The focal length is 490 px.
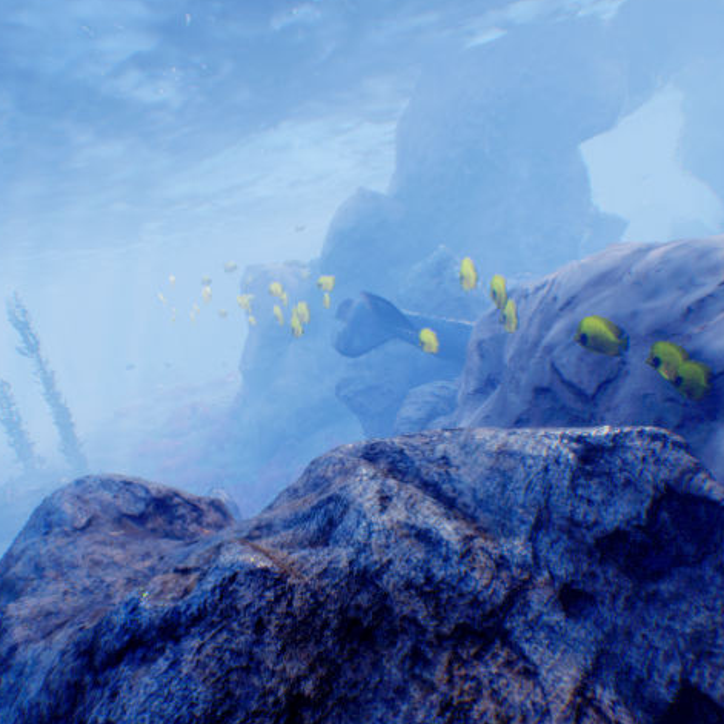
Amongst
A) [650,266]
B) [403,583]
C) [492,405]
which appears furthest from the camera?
[492,405]

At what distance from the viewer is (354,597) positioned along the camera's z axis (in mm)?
2171

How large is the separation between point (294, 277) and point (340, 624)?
24162 millimetres

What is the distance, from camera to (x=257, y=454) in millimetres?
21479

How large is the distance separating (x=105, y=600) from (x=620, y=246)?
271 inches

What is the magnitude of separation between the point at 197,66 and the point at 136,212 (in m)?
18.7

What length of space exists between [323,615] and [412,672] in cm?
44

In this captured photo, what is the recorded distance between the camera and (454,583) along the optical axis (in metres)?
2.36

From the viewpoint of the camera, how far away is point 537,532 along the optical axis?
279cm

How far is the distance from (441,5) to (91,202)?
20.5 metres

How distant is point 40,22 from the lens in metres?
12.1

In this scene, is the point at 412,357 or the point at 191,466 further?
the point at 191,466

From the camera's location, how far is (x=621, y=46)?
2408 centimetres

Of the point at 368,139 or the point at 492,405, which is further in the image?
the point at 368,139

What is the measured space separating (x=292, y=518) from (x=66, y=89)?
711 inches

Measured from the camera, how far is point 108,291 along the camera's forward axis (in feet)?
244

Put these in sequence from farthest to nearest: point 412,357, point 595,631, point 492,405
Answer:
point 412,357 → point 492,405 → point 595,631

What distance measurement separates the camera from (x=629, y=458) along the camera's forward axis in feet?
10.2

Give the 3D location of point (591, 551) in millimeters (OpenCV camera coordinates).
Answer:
(1235, 1045, 2746)

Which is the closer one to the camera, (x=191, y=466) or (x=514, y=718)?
(x=514, y=718)

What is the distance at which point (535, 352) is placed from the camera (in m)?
6.28

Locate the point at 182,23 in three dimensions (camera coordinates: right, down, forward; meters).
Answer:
(-5.07, -9.31, 14.15)

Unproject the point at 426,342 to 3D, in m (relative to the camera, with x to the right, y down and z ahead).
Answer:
(0.97, -0.27, 7.95)
